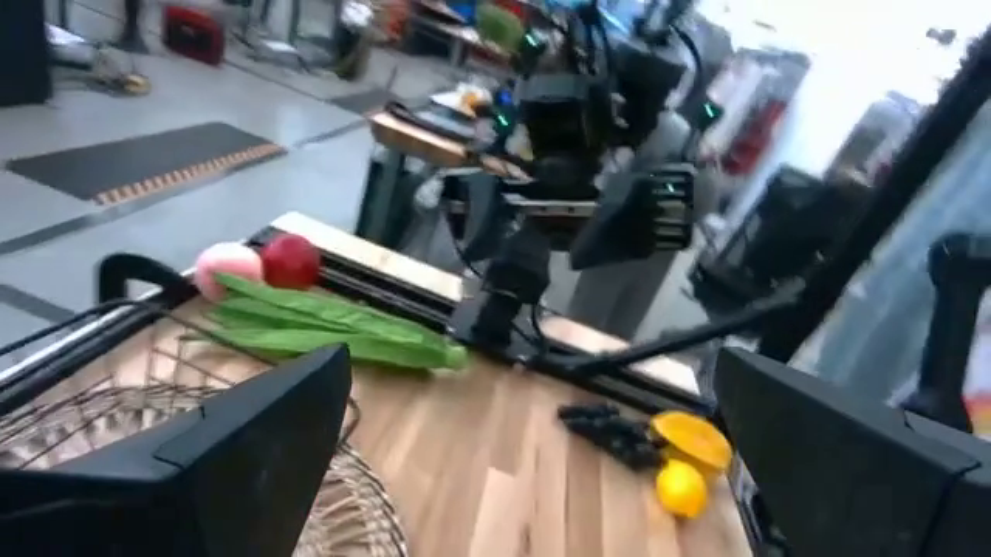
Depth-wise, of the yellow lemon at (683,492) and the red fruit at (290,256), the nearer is the yellow lemon.
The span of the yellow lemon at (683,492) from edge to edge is 2 inches.
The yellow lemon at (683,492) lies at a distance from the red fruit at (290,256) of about 22 inches.
